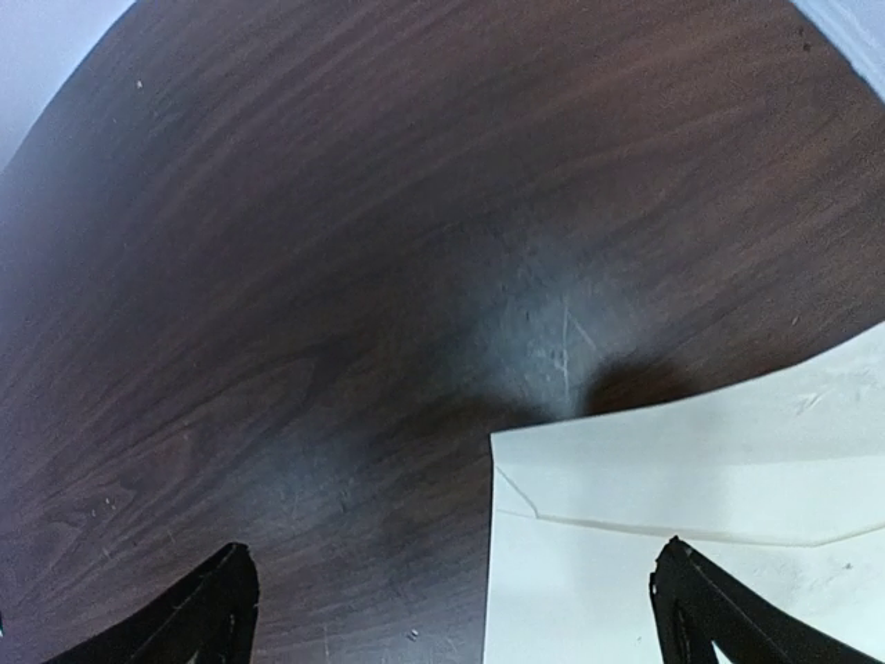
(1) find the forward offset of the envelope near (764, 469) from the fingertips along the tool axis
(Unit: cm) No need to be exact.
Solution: 3
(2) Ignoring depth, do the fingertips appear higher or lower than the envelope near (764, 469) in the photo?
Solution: lower
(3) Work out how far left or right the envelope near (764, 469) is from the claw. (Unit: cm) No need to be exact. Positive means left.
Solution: -10
